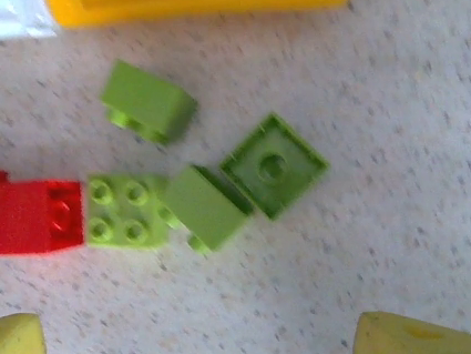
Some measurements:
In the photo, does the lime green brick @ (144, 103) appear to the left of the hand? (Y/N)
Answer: Y
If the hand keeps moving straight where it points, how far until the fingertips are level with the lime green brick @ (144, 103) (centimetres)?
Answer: Approx. 9.9 centimeters
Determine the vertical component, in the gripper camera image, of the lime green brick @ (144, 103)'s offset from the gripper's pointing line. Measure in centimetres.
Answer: 2.1 centimeters up
